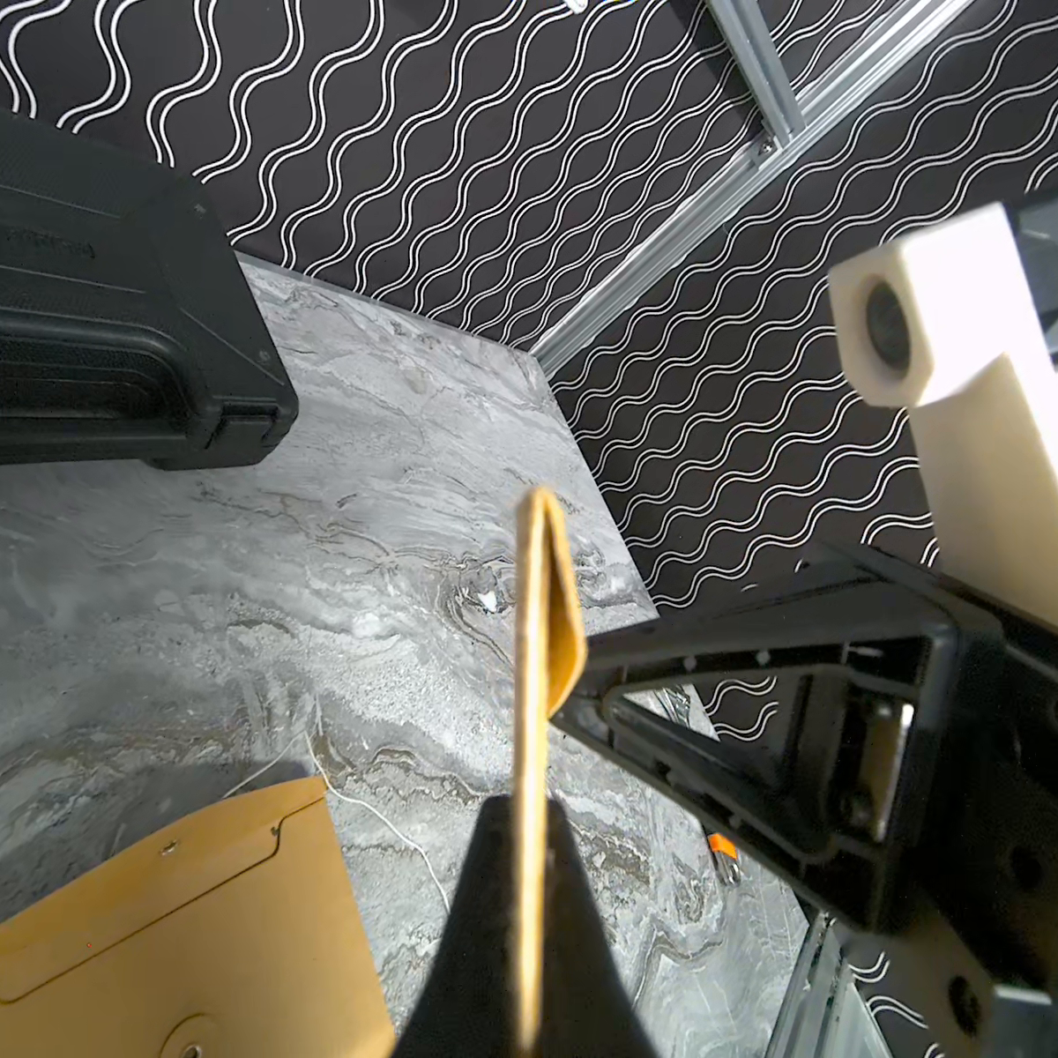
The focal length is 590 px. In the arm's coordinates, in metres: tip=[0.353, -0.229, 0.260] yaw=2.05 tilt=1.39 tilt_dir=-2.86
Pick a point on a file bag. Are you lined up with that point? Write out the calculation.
File bag: pixel (532, 660)
Where the gripper would land if lowered straight down: (41, 1035)
Offset right in the image ≈ -0.022 m (as if seen from straight overhead; perspective puts the point's pixel right of the landing spot)
Offset up in the image ≈ 0.010 m
Image right, in the arm's axes = (cos(yaw), sin(yaw)) = (cos(2.05), sin(2.05)) = (-0.461, 0.887)
Image up, in the arm's axes = (-sin(yaw), cos(yaw)) = (-0.887, -0.461)
Move = offset right × image right + offset up × image up = -0.022 × (-0.461, 0.887) + 0.010 × (-0.887, -0.461) = (0.001, -0.024) m
Goal = tip + move = (0.353, -0.229) + (0.001, -0.024) = (0.354, -0.253) m
Length of the move = √(0.001² + (-0.024)²) = 0.024 m
Lined up (within 0.02 m)? 0.024 ≥ 0.02, so no
